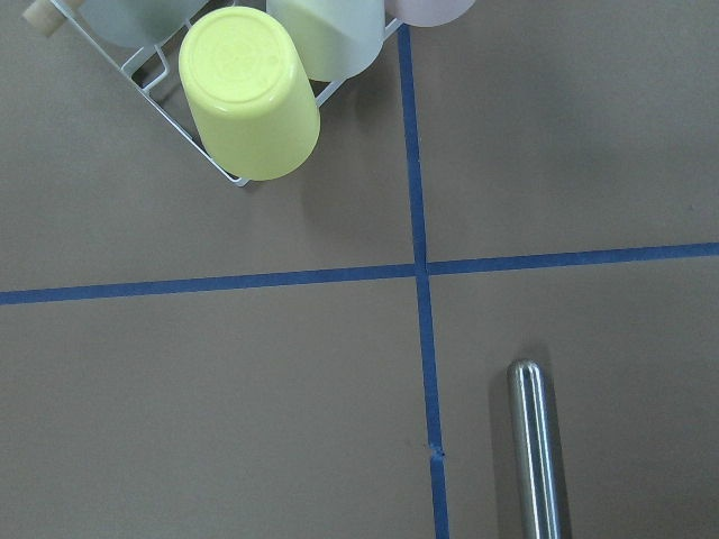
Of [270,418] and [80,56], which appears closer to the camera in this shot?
[270,418]

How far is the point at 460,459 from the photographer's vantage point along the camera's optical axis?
0.380 m

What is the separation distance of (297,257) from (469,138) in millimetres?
160

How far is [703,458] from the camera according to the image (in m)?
0.374

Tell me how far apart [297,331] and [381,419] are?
90 millimetres

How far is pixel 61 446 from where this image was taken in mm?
392

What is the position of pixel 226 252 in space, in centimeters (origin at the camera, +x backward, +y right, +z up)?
(-40.0, -10.2, 1.6)

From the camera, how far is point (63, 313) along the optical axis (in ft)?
1.314

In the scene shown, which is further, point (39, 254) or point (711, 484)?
point (39, 254)

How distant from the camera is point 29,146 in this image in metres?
0.413

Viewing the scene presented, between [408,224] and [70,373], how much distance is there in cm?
28.1

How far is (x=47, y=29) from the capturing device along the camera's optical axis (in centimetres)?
24.1

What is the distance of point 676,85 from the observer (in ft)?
1.305

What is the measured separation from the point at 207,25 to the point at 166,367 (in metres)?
0.250

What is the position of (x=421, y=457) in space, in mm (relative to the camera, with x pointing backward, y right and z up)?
(-382, 45, -135)

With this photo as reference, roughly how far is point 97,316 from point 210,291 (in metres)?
0.089

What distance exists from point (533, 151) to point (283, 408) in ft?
0.886

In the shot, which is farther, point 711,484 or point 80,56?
point 80,56

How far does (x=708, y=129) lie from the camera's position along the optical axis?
1.293 feet

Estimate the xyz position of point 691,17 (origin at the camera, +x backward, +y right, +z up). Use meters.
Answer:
(-0.402, 0.257, 0.198)

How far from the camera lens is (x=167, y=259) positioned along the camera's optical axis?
1.315ft
